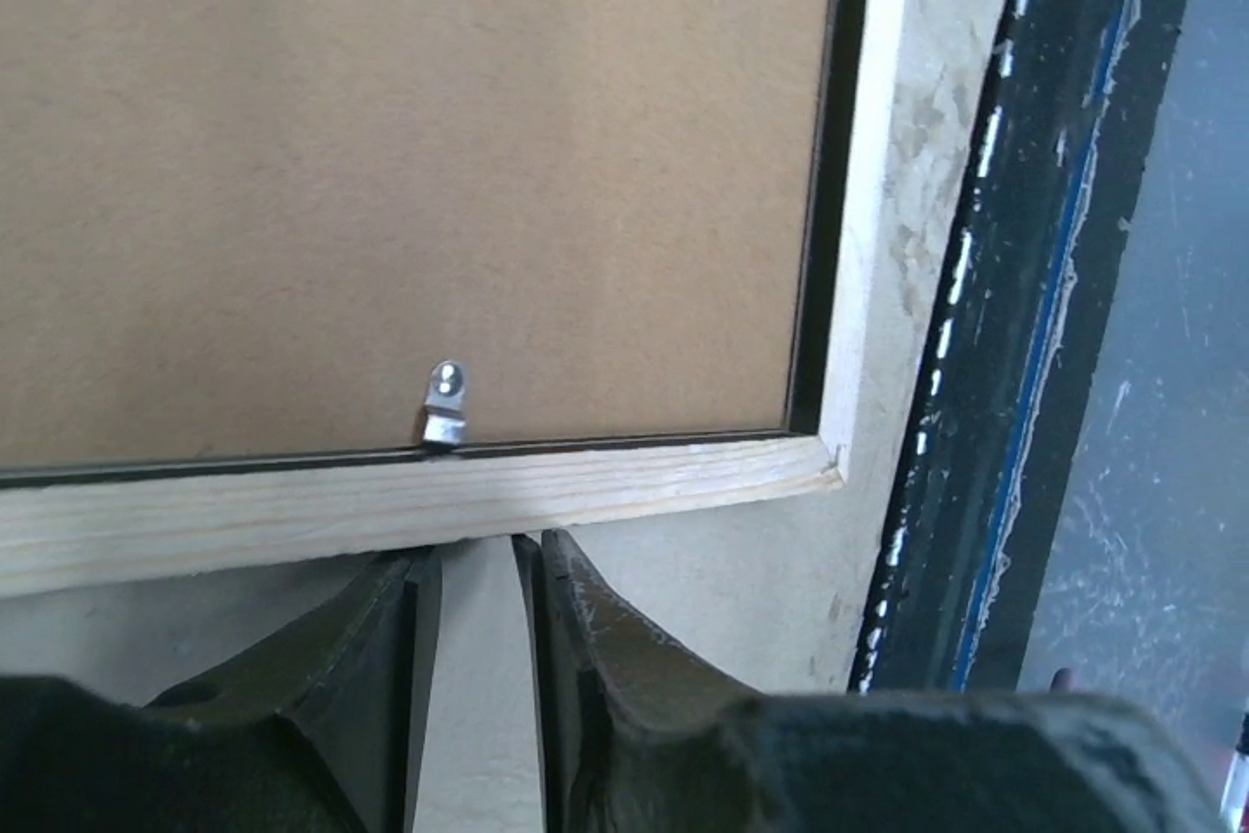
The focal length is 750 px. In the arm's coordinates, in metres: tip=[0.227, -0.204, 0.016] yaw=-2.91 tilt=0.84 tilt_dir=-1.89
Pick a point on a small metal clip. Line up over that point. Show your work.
Small metal clip: at (444, 424)
Where the gripper would land: (485, 550)
Error right in the image ~ -0.007 m
Error up in the image ~ 0.025 m
Image right, in the arm's axes = (cos(yaw), sin(yaw)) = (cos(-2.91), sin(-2.91)) = (-0.973, -0.230)
Image up, in the arm's axes = (-sin(yaw), cos(yaw)) = (0.230, -0.973)
Move = error right * image right + error up * image up = -0.007 * (-0.973, -0.230) + 0.025 * (0.230, -0.973) = (0.013, -0.023) m
Goal = tip + move = (0.227, -0.204) + (0.013, -0.023) = (0.240, -0.227) m
Length of the move = sqrt(0.013**2 + (-0.023)**2) = 0.026 m
Lined up to begin with (within 0.02 m)? 0.026 >= 0.02, so no
